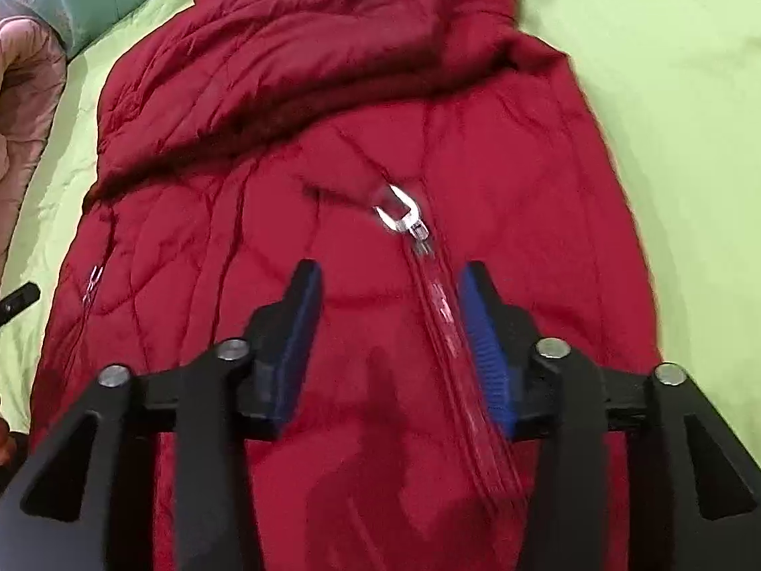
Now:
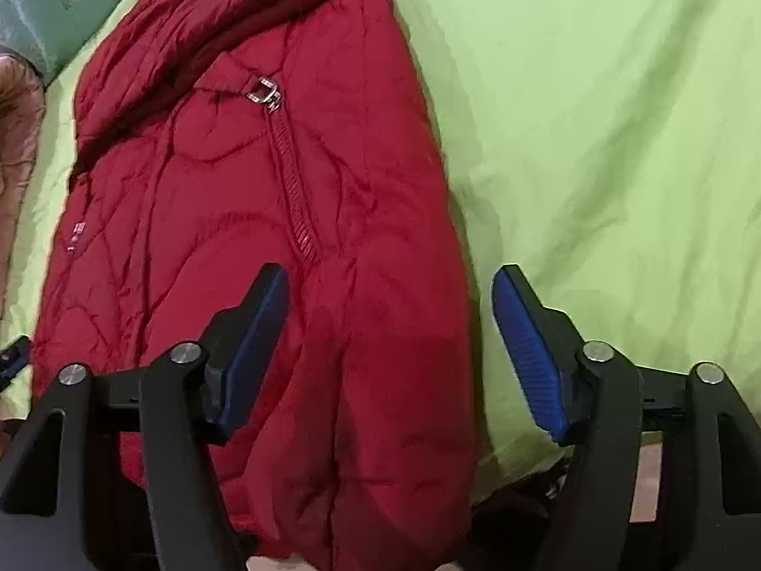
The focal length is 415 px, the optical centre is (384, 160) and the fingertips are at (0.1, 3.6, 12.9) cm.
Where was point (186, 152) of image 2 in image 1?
[265, 256]
